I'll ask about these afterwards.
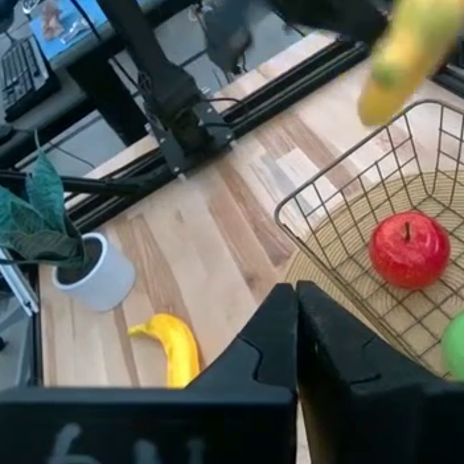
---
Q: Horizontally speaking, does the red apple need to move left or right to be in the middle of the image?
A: Left
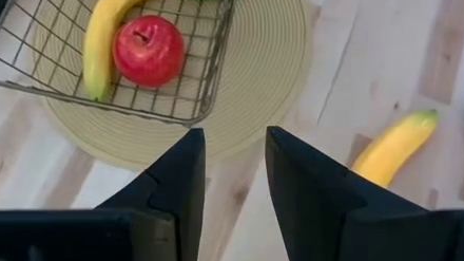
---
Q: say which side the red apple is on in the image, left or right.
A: Left
